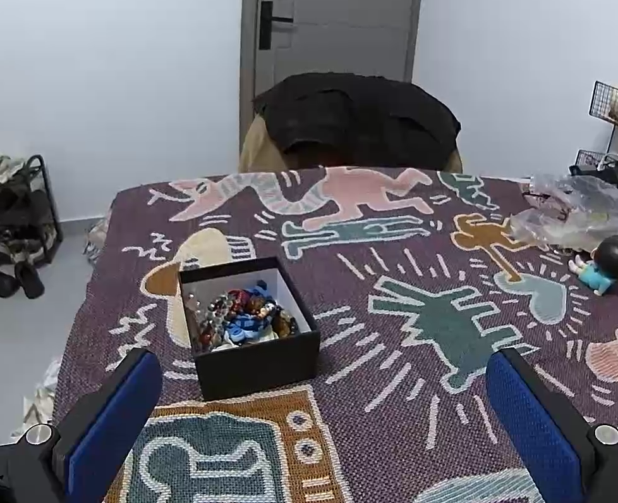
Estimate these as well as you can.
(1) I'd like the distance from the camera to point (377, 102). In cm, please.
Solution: 85.7 cm
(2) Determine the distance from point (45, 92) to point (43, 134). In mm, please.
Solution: 207 mm
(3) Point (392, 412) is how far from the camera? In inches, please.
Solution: 12.1 in
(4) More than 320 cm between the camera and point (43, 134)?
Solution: no
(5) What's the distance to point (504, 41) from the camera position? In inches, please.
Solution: 45.8 in
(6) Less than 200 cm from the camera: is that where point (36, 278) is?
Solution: yes
